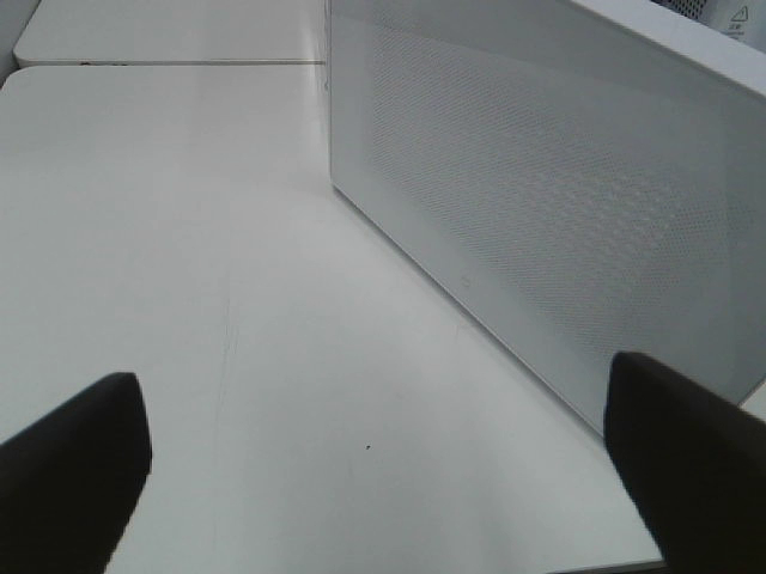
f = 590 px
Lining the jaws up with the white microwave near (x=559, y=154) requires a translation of 10 cm to the right and 1 cm up.
